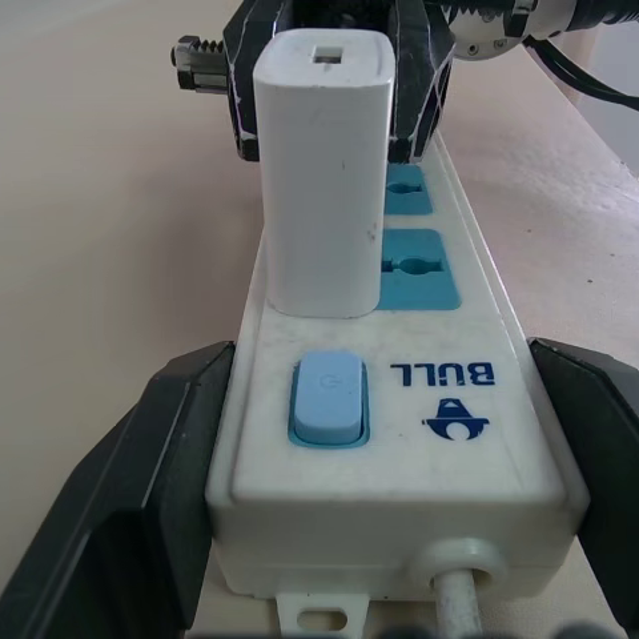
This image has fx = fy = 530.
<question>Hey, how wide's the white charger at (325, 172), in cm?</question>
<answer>Approximately 2 centimetres.</answer>
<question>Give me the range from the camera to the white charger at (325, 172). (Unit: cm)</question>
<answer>Approximately 9 centimetres.</answer>
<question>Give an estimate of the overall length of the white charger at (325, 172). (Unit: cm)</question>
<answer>Approximately 5 centimetres.</answer>
